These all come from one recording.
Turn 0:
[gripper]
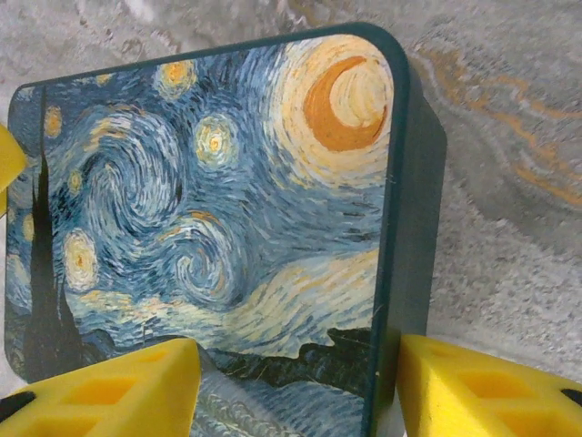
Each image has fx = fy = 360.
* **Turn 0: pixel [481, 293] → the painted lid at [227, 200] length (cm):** 10.0
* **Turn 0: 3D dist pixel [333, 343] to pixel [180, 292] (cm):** 4.8
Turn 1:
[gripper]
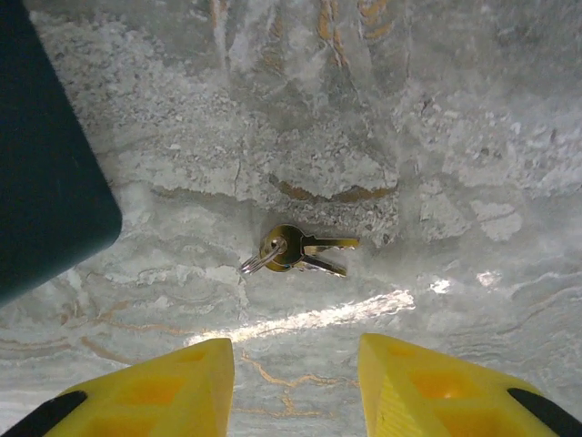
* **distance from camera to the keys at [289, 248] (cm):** 11.9
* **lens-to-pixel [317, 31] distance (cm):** 10.1
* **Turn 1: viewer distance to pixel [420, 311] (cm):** 12.2
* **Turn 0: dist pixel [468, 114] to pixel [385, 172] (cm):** 8.1
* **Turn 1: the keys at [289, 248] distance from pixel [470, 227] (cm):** 5.8
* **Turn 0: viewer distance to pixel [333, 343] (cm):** 7.9
